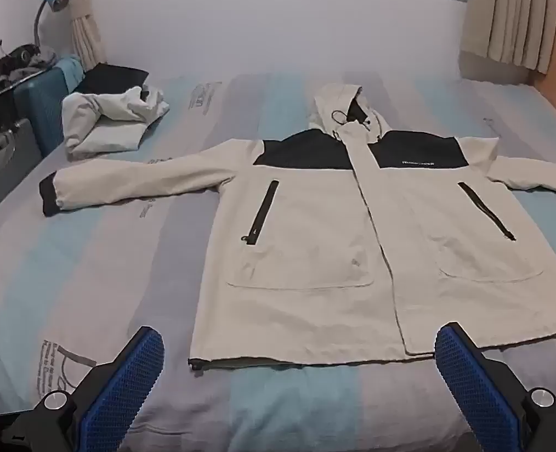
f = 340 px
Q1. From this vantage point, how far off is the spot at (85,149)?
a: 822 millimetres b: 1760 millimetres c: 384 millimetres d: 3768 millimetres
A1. a

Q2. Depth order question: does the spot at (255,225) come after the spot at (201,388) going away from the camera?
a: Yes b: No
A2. a

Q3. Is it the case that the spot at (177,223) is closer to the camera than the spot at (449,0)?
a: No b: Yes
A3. b

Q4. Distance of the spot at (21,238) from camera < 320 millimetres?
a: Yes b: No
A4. b

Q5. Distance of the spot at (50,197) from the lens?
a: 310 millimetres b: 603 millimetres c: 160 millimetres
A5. b

